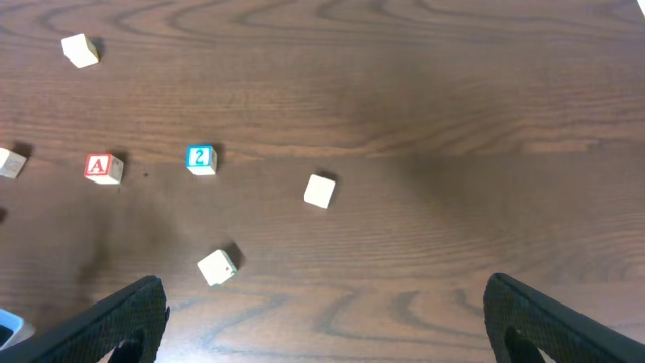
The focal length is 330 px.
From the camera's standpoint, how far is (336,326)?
0.389 m

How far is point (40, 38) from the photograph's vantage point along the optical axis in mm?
504

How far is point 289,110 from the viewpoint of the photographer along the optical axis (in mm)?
478

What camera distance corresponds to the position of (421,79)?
19.75 inches

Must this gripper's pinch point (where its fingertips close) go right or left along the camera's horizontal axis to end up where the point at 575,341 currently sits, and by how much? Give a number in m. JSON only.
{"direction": "right", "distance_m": 0.048}

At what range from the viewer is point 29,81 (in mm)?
480

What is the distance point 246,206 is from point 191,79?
21.7 centimetres

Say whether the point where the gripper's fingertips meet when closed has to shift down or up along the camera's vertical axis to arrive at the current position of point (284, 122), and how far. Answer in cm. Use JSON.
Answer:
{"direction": "up", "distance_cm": 11.7}

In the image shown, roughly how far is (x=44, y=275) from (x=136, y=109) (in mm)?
242

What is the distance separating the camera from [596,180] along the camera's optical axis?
45.8 centimetres

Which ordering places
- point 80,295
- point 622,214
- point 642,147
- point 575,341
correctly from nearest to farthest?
point 575,341, point 80,295, point 622,214, point 642,147

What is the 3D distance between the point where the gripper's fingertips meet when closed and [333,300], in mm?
324

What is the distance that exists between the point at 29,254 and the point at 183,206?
194mm

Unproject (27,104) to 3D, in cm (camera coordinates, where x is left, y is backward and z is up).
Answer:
(42.2, -46.8, 10.9)

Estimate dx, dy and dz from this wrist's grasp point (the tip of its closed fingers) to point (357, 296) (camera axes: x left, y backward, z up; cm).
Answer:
(-4.6, -30.5, -10.8)

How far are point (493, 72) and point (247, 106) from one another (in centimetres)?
38.5

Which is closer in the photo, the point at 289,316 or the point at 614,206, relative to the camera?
the point at 289,316

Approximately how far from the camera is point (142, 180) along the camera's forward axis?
0.438 m

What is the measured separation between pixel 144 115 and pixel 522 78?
57.5 cm

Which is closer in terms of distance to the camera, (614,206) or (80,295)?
(80,295)

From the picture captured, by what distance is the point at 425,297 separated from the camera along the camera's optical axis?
40.2 centimetres

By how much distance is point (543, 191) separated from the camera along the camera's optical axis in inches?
17.74

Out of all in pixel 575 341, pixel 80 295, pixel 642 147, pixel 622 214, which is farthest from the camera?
pixel 642 147

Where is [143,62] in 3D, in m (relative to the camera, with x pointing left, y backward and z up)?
(0.269, -0.497, 0.180)

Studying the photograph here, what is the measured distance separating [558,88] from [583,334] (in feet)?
1.888

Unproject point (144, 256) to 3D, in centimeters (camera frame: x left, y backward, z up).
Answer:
(21.9, -40.7, -9.6)

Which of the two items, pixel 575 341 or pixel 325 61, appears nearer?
pixel 575 341
